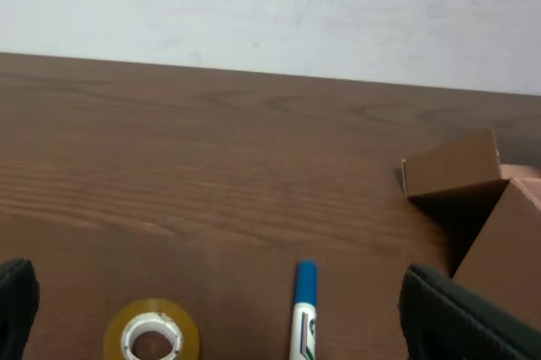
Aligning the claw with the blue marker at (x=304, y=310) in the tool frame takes 5.7cm to the right and 13.4cm down.
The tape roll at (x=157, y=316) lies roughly 16.3cm from the fingertips.
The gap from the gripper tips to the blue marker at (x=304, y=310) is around 18.1cm.
